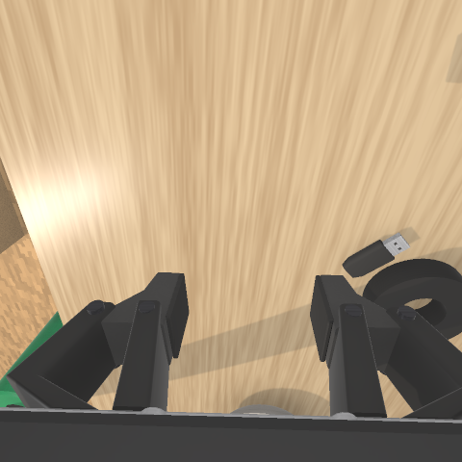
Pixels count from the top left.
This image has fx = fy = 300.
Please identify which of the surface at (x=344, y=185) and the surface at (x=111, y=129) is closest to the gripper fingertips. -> The surface at (x=344, y=185) is nearer.
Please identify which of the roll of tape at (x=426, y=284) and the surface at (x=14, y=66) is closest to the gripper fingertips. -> The roll of tape is nearer.
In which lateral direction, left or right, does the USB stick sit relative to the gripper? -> Right for the USB stick.
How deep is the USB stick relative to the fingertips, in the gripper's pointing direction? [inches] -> Approximately 3 inches.
